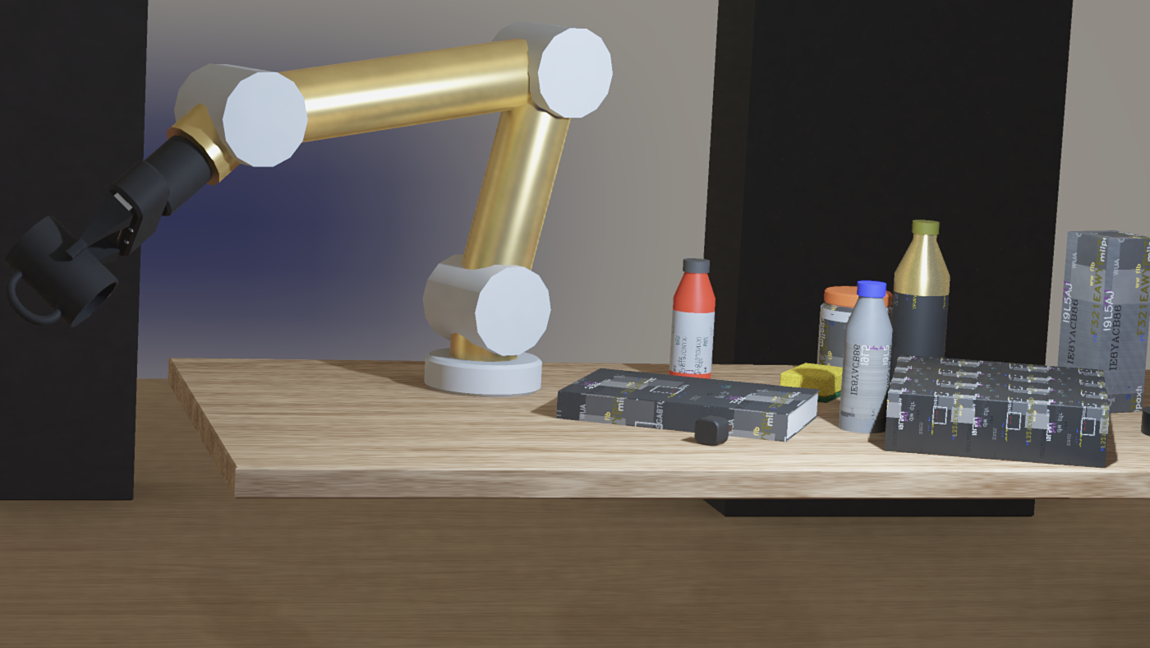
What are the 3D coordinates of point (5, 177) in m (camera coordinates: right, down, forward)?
(-1.130, -0.291, 5.838)

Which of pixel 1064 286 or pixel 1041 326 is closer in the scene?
pixel 1064 286

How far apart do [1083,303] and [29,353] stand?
3.11m

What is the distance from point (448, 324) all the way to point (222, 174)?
341 millimetres

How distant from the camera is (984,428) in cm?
296.3

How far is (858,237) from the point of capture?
611.0cm

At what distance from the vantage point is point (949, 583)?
564.8 cm

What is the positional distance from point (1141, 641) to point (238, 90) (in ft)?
9.19

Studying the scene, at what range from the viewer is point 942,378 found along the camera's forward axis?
3075 millimetres

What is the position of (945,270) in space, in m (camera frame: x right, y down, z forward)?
(0.414, -0.060, 3.291)

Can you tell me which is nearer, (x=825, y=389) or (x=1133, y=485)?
(x=1133, y=485)

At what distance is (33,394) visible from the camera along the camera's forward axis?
591.8 cm

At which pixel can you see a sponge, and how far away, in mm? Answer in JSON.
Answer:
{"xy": [815, 380], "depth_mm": 3248}

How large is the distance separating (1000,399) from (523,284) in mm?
542

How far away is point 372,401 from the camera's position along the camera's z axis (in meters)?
3.11

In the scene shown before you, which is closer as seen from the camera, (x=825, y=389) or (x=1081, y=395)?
(x=1081, y=395)

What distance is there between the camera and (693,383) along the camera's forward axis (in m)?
3.15

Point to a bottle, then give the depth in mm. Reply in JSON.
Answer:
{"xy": [692, 321], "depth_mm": 3295}

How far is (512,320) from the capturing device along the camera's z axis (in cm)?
317.7
